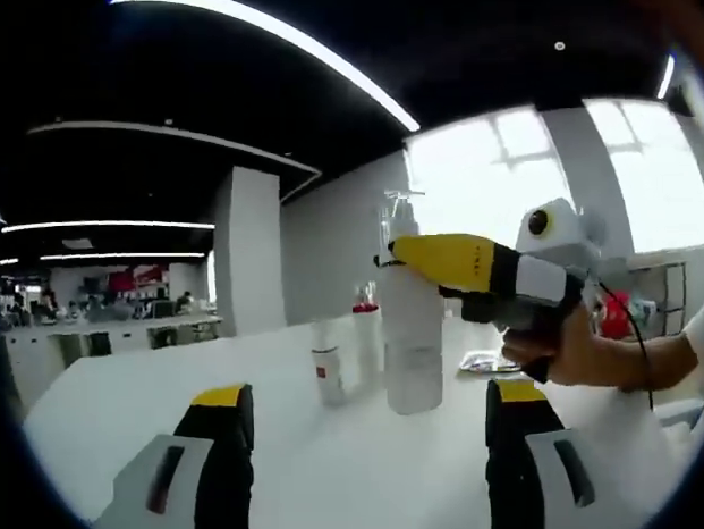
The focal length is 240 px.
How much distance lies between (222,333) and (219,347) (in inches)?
90.60

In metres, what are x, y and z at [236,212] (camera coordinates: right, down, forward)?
(-1.384, -0.626, 2.591)

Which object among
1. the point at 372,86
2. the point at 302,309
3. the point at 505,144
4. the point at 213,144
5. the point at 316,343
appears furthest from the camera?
the point at 302,309

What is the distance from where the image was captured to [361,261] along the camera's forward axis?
2962mm

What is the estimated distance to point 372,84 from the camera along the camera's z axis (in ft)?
5.213

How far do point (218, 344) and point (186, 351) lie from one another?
0.138 meters

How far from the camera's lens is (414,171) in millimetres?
2564

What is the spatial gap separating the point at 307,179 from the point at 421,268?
3.704 meters

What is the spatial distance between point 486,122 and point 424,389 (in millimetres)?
2895

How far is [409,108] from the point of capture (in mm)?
2268

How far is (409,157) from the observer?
2.610 m

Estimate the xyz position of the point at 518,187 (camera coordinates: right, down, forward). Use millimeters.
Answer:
(1604, -774, 1840)

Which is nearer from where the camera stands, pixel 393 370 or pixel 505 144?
pixel 393 370

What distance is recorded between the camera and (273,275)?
2.889m

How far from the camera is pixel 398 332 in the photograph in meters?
0.108

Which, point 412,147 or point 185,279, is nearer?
point 412,147

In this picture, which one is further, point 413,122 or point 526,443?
point 413,122

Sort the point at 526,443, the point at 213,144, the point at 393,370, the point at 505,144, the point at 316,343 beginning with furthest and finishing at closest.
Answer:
the point at 213,144 > the point at 505,144 > the point at 316,343 > the point at 393,370 > the point at 526,443

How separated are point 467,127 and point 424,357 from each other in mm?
2874

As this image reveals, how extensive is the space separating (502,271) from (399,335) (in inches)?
2.29

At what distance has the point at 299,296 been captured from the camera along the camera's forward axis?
3.738m

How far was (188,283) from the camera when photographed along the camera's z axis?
13.574 ft

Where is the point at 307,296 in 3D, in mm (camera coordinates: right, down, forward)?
(-679, 490, 3615)
